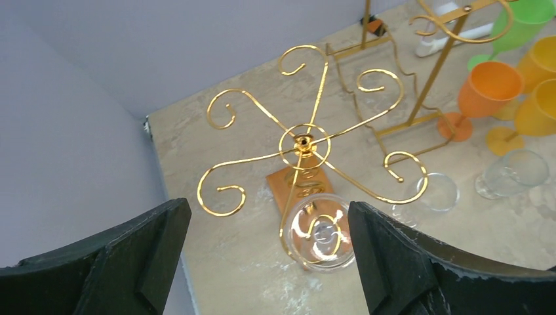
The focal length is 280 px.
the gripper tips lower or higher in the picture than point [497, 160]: lower
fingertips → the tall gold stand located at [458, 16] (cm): 35.4
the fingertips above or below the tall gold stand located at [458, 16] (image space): below
